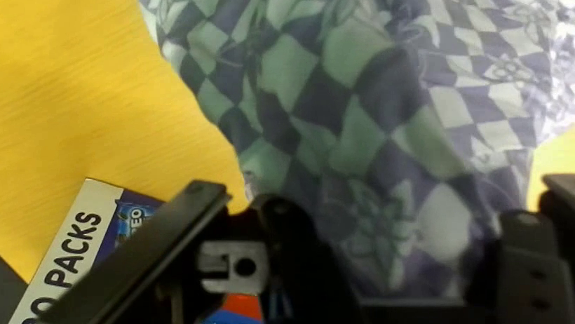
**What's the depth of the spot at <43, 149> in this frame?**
Approximately 482 millimeters.

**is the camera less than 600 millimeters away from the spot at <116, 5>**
Yes.

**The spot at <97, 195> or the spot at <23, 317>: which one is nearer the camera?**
The spot at <23, 317>.

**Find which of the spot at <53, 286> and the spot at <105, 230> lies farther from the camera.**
The spot at <105, 230> is deeper.

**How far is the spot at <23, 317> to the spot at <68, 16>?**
Approximately 239 millimeters.

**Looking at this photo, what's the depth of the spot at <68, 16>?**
Estimated at 411 millimeters.

